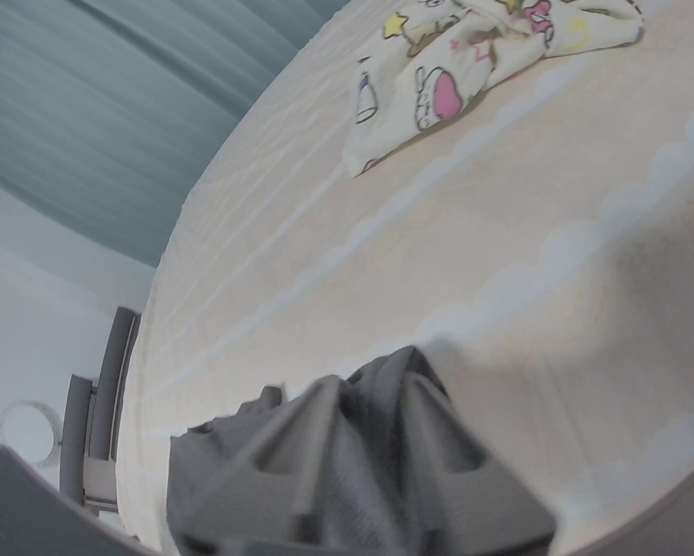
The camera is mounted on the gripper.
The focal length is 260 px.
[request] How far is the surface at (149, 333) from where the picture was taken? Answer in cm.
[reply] Around 66.0 cm
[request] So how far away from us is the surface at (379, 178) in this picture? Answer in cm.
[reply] Around 16.9 cm
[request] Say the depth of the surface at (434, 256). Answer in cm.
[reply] Around 12.1 cm
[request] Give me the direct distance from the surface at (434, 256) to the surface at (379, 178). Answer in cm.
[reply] Around 7.7 cm
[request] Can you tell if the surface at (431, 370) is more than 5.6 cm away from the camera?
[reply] Yes
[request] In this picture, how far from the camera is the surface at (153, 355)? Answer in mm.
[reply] Around 524 mm
